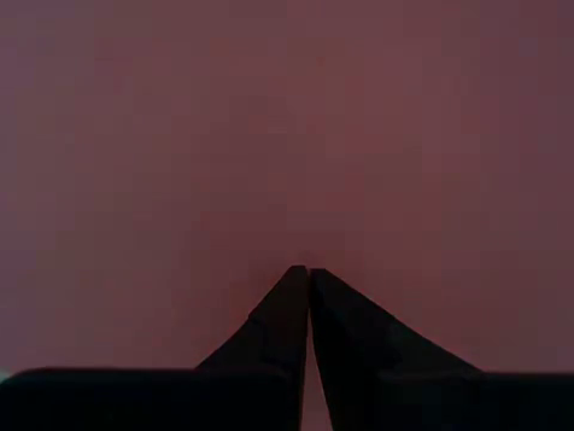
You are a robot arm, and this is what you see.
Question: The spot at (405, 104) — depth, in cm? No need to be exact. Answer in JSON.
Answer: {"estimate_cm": 11}

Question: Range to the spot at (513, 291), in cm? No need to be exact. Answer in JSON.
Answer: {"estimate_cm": 11}

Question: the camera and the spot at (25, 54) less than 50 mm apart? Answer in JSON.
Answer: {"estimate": false}

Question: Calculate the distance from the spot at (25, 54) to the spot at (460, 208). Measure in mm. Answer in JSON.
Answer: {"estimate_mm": 125}

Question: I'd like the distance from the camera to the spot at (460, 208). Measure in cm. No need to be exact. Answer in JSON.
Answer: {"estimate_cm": 11}

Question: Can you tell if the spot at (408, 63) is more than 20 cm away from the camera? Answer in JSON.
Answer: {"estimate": false}

